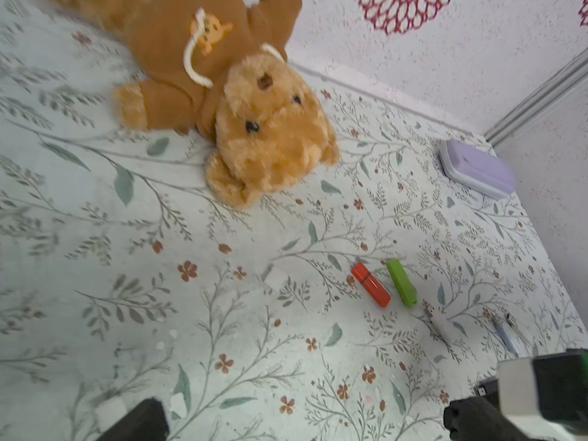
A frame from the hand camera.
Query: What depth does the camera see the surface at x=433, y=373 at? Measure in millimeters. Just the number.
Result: 327
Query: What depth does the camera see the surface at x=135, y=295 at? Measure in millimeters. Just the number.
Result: 250
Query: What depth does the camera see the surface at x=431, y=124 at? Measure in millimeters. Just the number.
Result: 602
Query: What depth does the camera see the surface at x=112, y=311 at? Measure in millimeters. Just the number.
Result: 238
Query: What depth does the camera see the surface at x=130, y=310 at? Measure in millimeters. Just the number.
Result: 243
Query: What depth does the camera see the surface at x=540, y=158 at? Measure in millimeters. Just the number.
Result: 711
